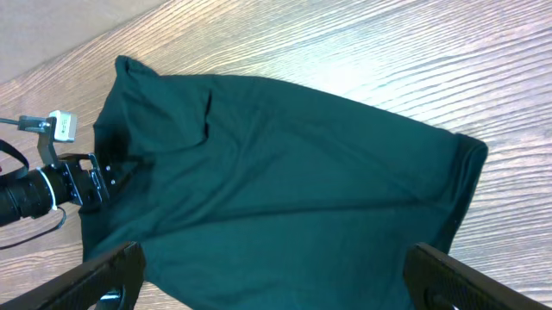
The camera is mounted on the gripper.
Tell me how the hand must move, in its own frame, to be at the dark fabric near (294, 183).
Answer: right: 0.028 metres / down: 0.136 metres / forward: 0.277 metres
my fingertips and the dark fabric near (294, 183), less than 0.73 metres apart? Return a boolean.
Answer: true
